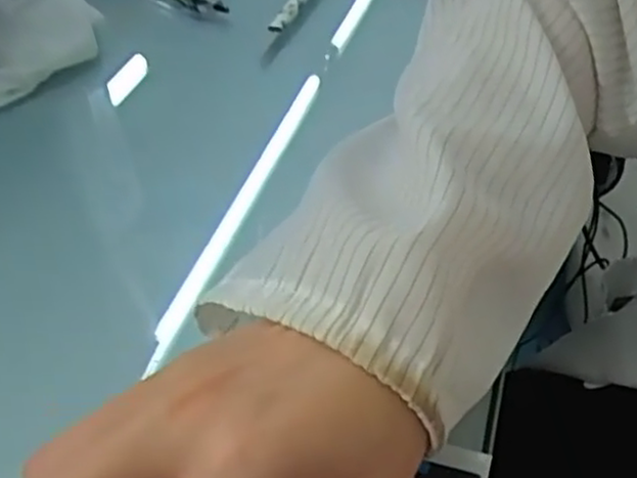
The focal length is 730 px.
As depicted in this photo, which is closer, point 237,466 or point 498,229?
point 237,466

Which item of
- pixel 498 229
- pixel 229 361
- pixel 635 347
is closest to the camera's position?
pixel 229 361

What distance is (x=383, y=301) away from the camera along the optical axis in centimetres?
21.7

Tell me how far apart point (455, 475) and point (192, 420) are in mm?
105

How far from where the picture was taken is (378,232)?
0.229 metres

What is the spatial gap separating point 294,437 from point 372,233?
2.67 inches

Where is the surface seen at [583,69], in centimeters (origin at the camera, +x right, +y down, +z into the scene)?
(11.1, -7.1, 29.6)

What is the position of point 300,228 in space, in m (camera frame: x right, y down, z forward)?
(-0.007, -0.004, 0.294)

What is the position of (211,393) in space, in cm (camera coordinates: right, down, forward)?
(-2.9, 4.2, 20.5)

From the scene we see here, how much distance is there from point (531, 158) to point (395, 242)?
0.073 meters

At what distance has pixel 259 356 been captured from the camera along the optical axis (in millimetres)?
220

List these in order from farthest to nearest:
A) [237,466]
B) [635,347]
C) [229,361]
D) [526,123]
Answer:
1. [635,347]
2. [526,123]
3. [229,361]
4. [237,466]

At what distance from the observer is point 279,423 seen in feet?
0.645

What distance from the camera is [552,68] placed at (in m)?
0.277

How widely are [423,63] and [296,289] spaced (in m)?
0.149

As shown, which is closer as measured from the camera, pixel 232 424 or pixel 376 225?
pixel 232 424

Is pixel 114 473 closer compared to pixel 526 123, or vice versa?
pixel 114 473

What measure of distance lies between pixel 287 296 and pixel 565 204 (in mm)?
111

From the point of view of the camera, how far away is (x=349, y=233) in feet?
0.772

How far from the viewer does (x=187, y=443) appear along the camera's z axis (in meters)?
0.198

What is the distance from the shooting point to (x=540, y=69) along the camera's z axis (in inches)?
10.95

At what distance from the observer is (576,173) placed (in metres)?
0.269

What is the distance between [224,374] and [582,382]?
10.85 inches
